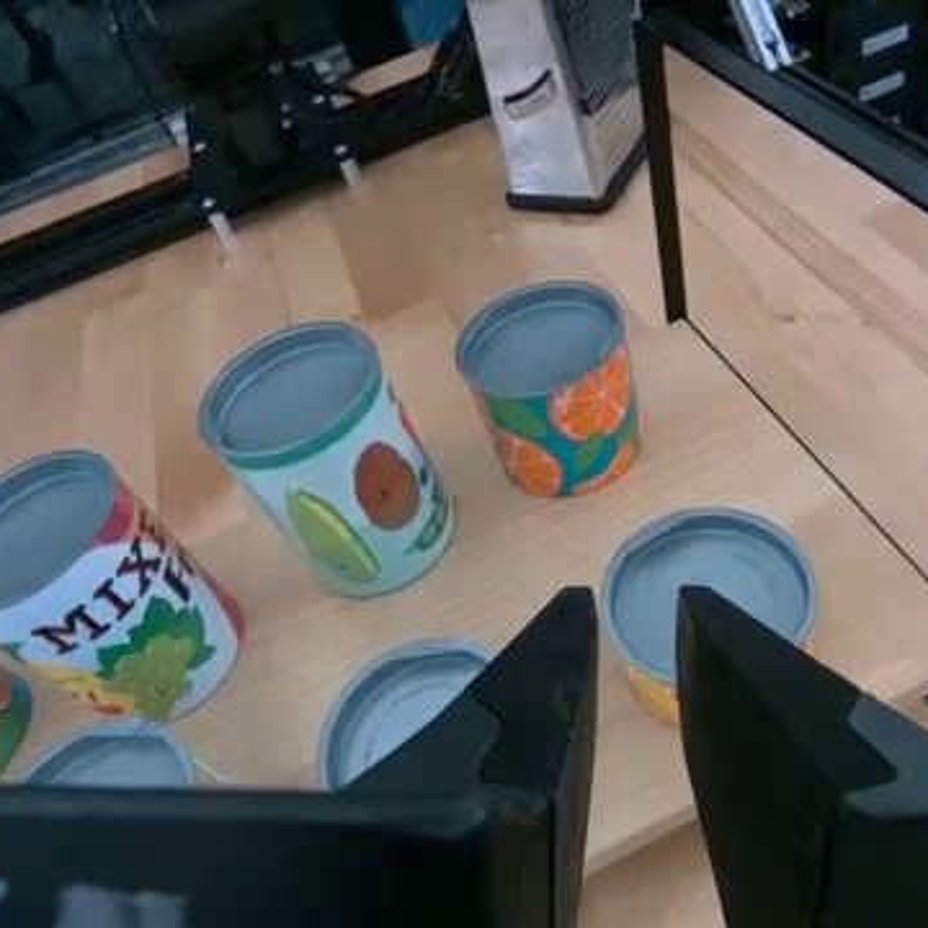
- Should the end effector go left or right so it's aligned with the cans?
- Left.
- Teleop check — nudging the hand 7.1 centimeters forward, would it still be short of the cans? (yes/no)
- Yes.
